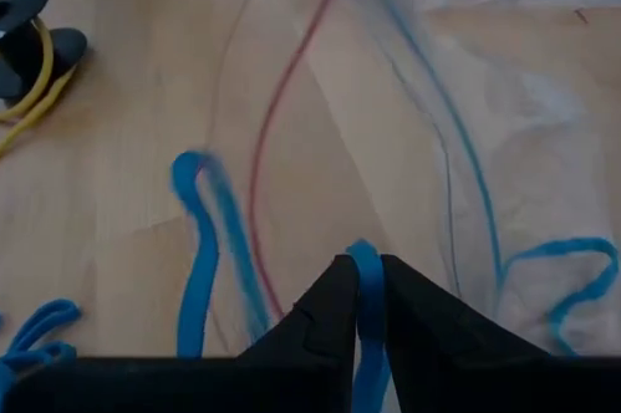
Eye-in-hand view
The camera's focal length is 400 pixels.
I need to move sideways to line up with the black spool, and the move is 8.0 inches to the left.
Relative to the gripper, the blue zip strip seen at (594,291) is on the right.
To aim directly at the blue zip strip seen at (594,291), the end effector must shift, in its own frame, down.
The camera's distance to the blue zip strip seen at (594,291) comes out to 5.9 inches.
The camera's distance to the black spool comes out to 9.1 inches.
